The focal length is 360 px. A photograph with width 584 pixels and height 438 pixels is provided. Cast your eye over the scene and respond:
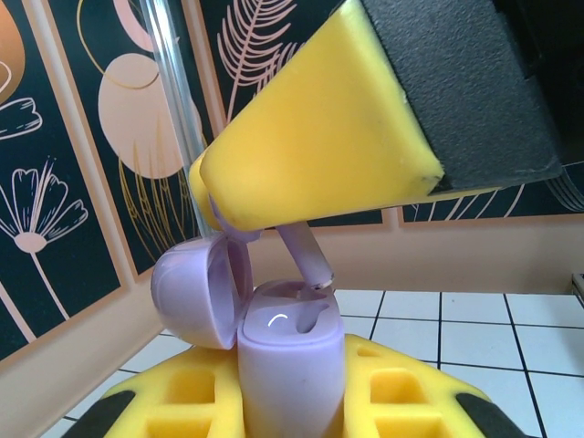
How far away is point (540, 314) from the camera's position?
53.8 centimetres

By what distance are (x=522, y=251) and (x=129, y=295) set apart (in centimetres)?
72.6

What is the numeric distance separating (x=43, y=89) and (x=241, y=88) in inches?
13.88

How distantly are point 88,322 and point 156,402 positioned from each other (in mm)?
629

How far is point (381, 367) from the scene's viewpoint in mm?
78

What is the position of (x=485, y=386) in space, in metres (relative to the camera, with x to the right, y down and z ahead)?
(0.236, 0.200, 0.431)

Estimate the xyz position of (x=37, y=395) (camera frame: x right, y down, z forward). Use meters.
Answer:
(-0.365, 0.253, 0.517)

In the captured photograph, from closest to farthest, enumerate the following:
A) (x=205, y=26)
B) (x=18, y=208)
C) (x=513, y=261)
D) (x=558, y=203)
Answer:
(x=18, y=208) → (x=558, y=203) → (x=513, y=261) → (x=205, y=26)

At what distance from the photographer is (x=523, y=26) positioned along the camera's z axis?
0.07 metres

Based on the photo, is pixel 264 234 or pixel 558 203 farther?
pixel 264 234

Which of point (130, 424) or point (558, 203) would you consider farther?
point (558, 203)

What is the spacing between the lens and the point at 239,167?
0.06 meters

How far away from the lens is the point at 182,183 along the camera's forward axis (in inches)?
32.45

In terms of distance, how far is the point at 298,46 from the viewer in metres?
0.68

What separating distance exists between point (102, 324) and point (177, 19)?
623mm

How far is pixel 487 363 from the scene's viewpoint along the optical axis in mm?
464

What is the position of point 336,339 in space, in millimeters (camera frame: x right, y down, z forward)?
(9, 22, 68)

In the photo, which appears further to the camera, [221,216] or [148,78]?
[148,78]

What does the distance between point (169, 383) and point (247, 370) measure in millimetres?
18

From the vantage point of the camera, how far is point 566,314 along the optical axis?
0.53 metres

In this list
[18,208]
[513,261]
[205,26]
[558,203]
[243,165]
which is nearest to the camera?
[243,165]

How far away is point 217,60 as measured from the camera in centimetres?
75.2

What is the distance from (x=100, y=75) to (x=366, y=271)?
2.101 ft
